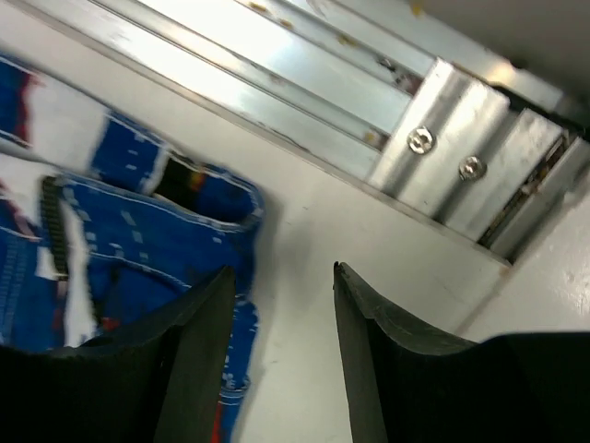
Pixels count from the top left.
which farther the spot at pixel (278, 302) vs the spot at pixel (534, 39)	the spot at pixel (278, 302)
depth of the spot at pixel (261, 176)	18.0 cm
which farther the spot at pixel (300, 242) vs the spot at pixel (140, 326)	the spot at pixel (300, 242)
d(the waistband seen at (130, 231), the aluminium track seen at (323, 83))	11.7 cm
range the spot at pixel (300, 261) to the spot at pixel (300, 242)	1.1 cm
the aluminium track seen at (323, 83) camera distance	17.4 cm
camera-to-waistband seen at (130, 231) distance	17.5 cm
